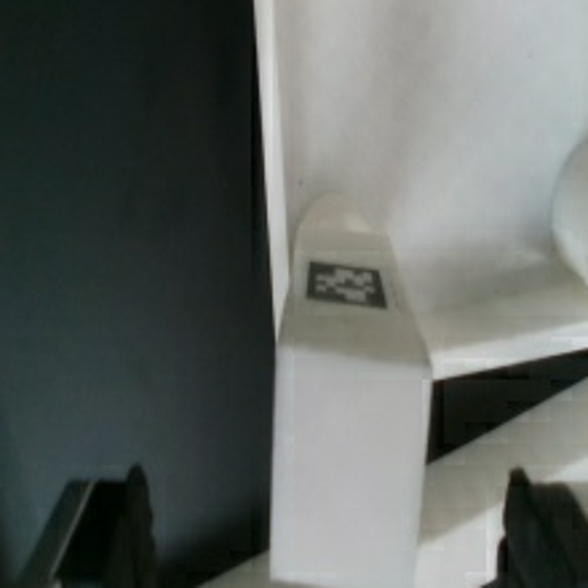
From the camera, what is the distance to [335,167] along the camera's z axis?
178mm

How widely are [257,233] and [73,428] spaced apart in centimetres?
9.7

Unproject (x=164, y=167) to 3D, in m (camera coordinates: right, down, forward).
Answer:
(-0.054, -0.030, 0.175)

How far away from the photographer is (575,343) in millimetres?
168

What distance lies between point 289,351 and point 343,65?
0.107 m

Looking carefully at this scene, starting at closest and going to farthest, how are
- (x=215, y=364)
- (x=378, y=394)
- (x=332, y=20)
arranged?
1. (x=378, y=394)
2. (x=332, y=20)
3. (x=215, y=364)

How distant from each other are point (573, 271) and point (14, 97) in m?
0.233

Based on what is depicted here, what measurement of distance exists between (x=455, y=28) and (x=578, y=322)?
0.084 metres

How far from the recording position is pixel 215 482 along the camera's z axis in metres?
0.200

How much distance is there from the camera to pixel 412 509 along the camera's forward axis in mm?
89

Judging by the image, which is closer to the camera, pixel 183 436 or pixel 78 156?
pixel 78 156

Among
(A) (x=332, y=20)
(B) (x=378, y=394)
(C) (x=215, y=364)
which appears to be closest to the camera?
(B) (x=378, y=394)

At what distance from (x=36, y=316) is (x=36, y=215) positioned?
2.5 cm

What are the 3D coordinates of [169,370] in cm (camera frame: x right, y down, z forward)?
(-5.6, 1.9, 19.0)

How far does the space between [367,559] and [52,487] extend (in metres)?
0.165

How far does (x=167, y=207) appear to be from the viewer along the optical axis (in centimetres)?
17.8

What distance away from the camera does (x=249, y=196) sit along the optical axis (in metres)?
0.179

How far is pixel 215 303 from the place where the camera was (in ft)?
0.609

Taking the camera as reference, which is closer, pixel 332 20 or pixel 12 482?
pixel 332 20

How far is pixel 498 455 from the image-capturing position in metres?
0.194

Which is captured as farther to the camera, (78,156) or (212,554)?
(212,554)

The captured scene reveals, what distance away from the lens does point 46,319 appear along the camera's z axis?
0.182 metres

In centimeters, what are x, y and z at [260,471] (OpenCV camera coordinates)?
(-1.6, 4.7, 20.1)
